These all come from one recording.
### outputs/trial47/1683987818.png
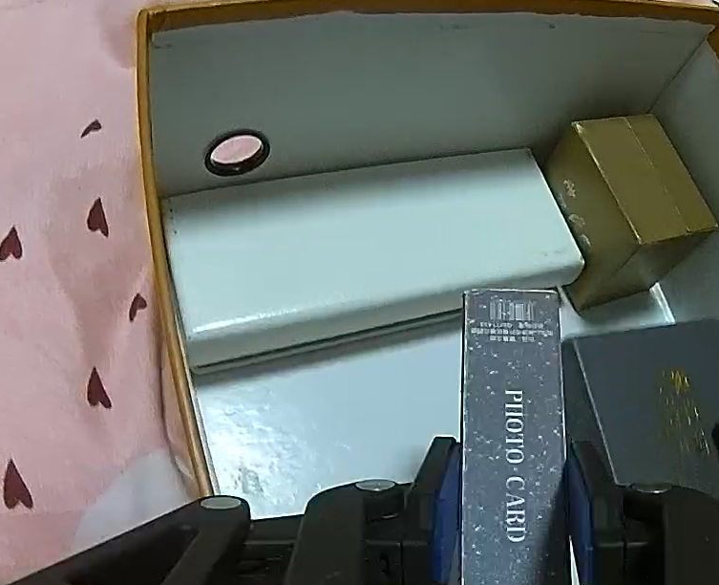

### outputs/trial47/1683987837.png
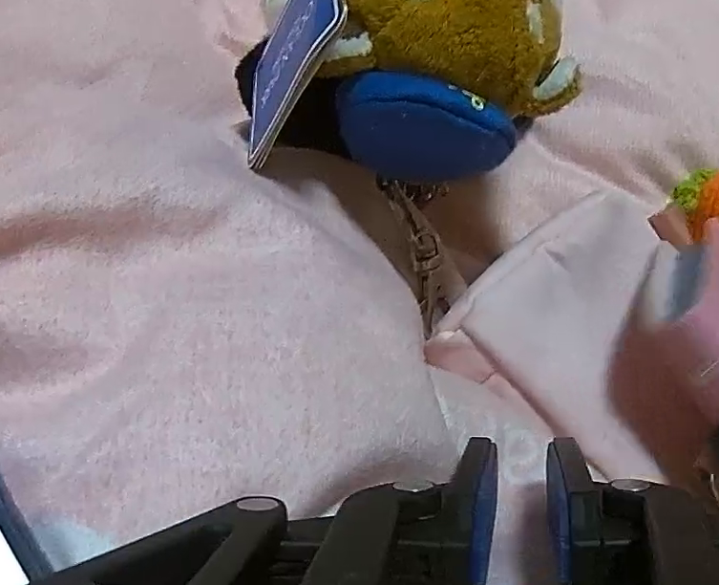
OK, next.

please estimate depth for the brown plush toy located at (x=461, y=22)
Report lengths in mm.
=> Estimated at 158 mm.
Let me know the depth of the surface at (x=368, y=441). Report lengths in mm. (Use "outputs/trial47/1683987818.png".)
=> Maybe 252 mm.
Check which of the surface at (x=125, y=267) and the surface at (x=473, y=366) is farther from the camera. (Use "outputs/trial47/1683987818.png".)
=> Farther: the surface at (x=125, y=267)
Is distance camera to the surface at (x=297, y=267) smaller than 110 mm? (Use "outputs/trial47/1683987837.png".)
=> no
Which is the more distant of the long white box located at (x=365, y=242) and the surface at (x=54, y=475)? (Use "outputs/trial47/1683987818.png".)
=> Looks like the long white box located at (x=365, y=242).
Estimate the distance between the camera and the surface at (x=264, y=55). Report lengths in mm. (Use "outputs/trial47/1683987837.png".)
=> Looks like 202 mm.
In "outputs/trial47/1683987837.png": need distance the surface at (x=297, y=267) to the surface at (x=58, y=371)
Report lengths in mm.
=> ~56 mm
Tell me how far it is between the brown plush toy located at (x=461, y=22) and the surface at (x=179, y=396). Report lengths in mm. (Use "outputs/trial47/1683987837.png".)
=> 103 mm
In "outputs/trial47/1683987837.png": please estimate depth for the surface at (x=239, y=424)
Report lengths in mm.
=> 130 mm, roughly.
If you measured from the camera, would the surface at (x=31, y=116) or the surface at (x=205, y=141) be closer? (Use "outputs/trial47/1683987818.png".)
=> Closer: the surface at (x=205, y=141)
